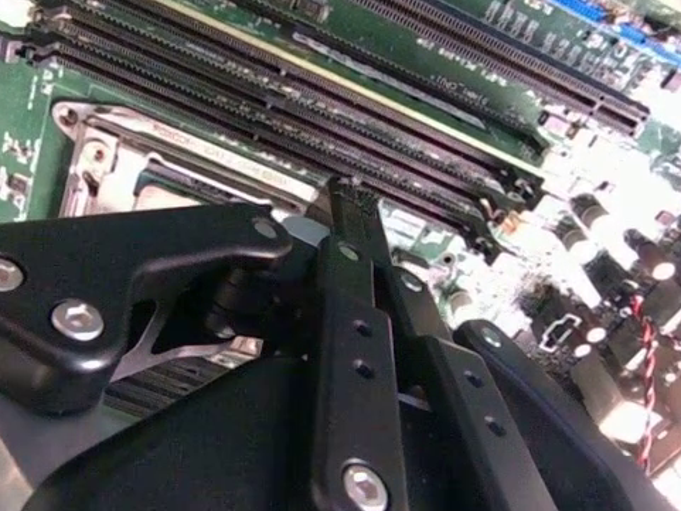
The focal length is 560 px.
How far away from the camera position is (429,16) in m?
0.138

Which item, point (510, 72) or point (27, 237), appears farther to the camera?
point (510, 72)

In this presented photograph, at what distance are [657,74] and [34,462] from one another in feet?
0.561

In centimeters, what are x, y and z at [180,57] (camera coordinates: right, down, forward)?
(-4.3, -5.4, 14.8)

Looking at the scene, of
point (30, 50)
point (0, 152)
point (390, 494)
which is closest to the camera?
point (390, 494)

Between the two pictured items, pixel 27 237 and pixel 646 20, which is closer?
pixel 27 237

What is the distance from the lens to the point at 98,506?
0.054 m

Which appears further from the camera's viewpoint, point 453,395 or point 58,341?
point 453,395

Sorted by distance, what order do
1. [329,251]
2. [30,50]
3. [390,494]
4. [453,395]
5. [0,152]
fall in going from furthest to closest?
[0,152] → [30,50] → [329,251] → [453,395] → [390,494]

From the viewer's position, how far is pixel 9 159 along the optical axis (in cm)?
16.7

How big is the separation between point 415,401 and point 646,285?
0.128 metres

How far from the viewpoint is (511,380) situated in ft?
0.362

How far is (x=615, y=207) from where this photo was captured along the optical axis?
0.585 feet

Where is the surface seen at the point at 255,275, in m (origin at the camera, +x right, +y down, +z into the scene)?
(-0.016, 0.004, 0.107)

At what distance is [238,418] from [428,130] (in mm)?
107

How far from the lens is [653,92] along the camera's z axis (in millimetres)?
160

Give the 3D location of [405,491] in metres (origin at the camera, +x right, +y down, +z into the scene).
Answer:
(0.008, 0.028, 0.066)

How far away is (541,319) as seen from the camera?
19.1 cm

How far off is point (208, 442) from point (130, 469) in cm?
1.0

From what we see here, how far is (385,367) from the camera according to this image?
0.281 feet

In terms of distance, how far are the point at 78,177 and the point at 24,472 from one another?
0.123 metres

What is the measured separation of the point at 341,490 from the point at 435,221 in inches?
4.75

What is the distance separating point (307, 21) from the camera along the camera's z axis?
0.148 metres
